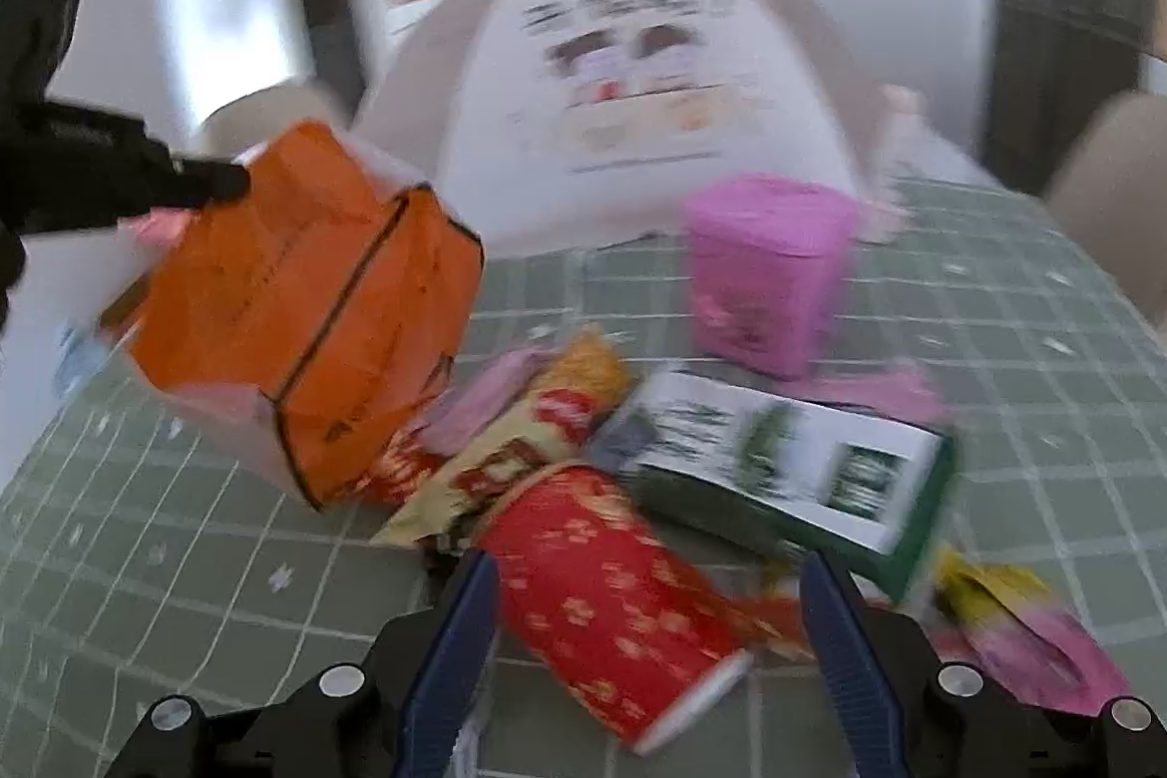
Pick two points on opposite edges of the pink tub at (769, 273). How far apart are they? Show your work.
Real size ≈ 10.5 cm
Edge pixels: (730, 359), (785, 179)
Size in the image = √((785 − 730)² + (359 − 179)²) = 188 px
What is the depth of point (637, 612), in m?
0.179
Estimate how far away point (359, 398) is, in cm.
23.6
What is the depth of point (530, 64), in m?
0.458
